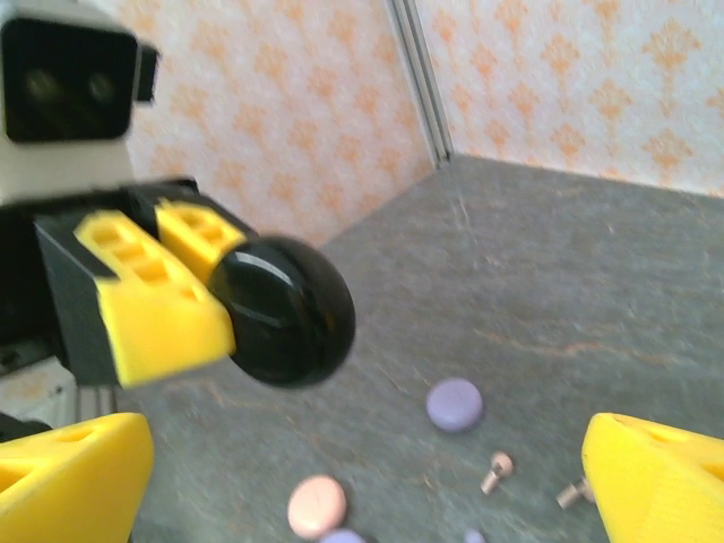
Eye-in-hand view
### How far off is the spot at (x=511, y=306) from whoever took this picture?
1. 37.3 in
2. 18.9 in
2

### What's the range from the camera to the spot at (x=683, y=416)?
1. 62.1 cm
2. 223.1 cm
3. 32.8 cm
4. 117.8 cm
3

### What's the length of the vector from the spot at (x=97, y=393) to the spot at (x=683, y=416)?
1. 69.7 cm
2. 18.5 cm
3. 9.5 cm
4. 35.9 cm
1

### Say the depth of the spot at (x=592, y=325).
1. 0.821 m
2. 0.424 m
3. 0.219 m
2

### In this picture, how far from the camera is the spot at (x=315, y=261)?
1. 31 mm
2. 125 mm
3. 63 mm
2

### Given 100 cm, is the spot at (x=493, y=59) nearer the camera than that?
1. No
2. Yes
2

